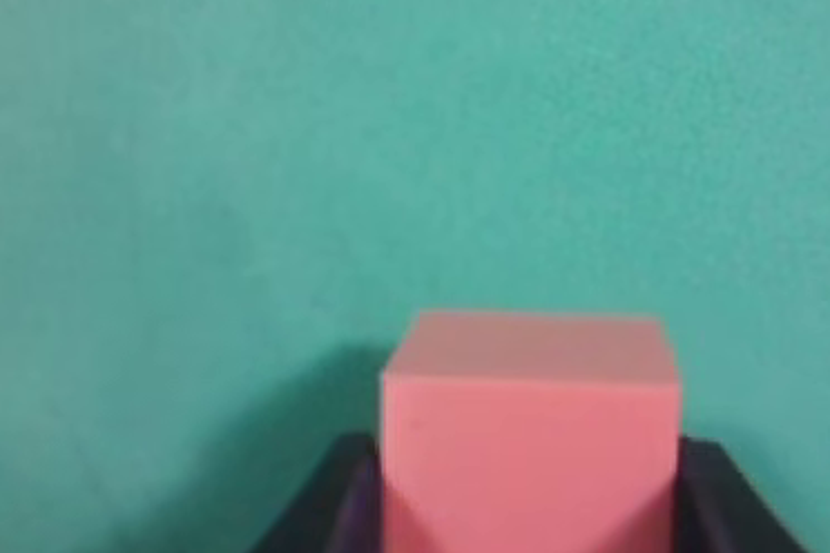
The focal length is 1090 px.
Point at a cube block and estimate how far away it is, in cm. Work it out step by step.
Location: (529, 424)
Edges: (385, 484), (673, 495)
Size in the image = sqrt((673 - 385)**2 + (495 - 484)**2) = 288 px
Physical size ~ 3.1 cm
Depth = focal length * physical size / size in the image = 1090 * 3.1 / 288 = 11.7 cm
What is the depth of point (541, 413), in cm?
11.6
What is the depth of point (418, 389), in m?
0.12
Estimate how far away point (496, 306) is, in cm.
17.2
